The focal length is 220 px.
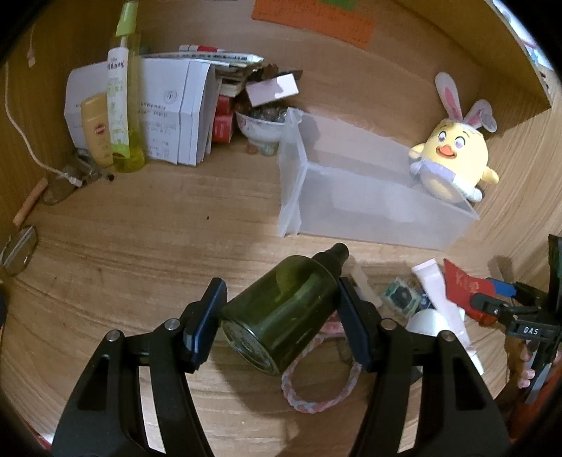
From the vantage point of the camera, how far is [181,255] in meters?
0.163

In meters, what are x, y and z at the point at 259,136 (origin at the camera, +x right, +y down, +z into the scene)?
(-0.032, -0.132, 0.296)

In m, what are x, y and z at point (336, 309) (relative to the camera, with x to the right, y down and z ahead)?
(0.028, 0.041, 0.101)

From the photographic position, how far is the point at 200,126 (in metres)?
0.220

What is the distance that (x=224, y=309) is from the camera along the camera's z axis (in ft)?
0.275

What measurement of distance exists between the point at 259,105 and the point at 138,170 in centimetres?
19.0

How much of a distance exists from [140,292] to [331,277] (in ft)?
0.441

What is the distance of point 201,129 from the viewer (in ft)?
0.745

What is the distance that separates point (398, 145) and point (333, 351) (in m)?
0.315

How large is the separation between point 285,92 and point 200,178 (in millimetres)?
173

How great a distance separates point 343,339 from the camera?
141mm

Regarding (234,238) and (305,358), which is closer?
(305,358)

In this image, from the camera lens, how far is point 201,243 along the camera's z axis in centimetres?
17.6

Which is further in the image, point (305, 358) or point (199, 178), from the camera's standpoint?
point (199, 178)

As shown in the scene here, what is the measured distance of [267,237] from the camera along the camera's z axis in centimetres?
19.7

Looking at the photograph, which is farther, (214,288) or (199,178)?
(199,178)

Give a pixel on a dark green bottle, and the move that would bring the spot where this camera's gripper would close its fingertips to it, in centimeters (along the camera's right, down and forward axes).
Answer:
[281, 309], offset (0.0, -0.1, -4.7)

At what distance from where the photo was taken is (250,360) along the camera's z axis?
0.088m
